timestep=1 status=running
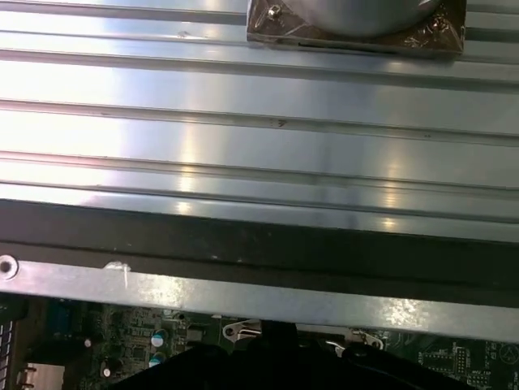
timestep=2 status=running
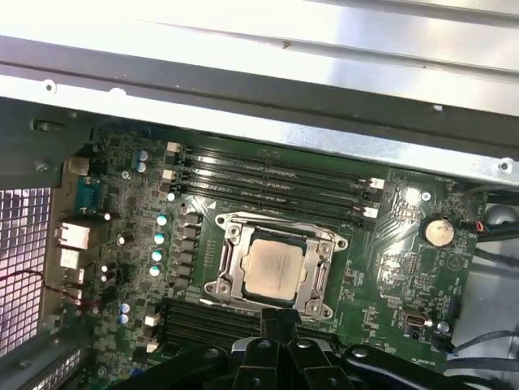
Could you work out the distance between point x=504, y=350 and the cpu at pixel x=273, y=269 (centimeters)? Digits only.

19.6

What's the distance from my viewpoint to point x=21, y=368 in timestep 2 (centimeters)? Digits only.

21.7

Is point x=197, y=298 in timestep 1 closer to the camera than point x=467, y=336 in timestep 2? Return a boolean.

true

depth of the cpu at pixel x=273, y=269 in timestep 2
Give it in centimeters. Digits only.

24.6

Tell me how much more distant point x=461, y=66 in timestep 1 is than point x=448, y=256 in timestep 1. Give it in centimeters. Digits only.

18.2

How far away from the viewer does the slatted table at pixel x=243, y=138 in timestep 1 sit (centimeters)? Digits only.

24.6

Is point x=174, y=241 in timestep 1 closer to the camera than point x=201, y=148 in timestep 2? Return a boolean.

true

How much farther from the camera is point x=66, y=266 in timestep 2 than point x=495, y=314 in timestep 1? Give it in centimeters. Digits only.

18.0

